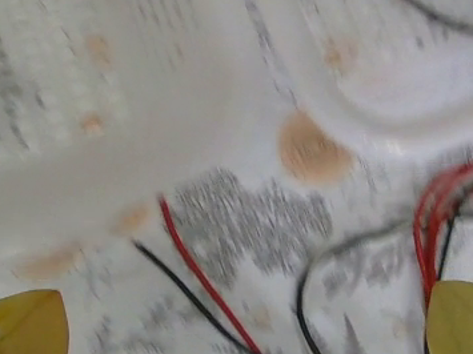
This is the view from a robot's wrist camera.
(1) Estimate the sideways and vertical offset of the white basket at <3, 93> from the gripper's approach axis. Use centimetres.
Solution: Aligning the claw with the white basket at <3, 93> in the gripper frame takes 12.0 cm left and 2.8 cm down.
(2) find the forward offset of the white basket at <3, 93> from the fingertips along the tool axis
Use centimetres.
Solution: Still 16.9 cm.
